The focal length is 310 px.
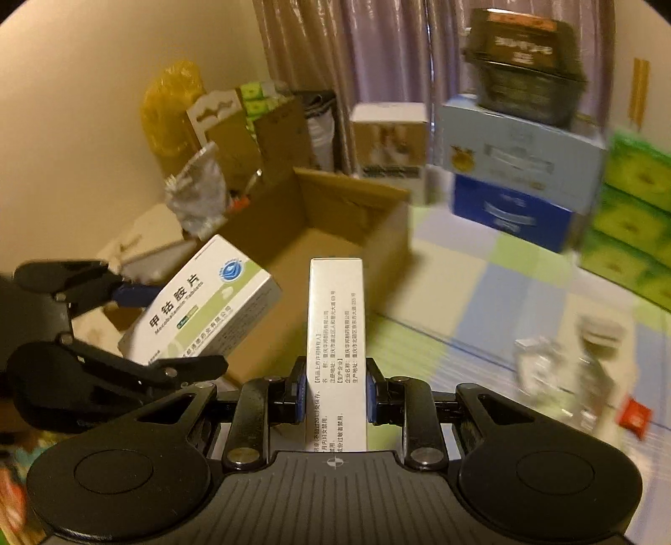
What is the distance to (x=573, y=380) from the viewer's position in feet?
1.007

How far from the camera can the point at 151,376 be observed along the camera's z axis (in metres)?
0.133

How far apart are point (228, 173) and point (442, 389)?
1.190 m

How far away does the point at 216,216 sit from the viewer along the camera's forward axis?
1.121 metres

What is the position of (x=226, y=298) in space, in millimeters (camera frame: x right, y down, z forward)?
(-68, 6, 188)

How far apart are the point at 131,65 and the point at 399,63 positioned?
1.317m

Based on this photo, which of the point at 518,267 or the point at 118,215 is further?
the point at 118,215

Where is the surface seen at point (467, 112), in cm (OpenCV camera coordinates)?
(20.8, -27.7, 40.4)

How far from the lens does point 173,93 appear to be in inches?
43.16

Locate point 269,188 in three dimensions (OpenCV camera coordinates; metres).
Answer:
(-0.104, -0.158, 0.469)

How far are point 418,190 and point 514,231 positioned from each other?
0.197 meters

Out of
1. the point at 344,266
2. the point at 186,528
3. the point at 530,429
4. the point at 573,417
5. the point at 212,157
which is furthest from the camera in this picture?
the point at 212,157

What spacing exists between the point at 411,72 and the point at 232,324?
153.4 centimetres

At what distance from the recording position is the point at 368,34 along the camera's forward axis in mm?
1145

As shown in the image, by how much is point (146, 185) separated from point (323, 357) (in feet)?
5.632

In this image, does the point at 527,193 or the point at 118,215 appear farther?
the point at 118,215

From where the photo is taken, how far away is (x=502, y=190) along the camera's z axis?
1.503 feet

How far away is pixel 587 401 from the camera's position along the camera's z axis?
0.765 feet

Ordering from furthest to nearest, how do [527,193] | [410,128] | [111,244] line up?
[111,244] → [410,128] → [527,193]

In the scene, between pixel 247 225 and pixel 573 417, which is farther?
pixel 247 225

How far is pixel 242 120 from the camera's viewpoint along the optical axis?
4.201 feet

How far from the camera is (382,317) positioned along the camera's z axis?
0.430 m

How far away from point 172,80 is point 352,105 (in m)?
0.933
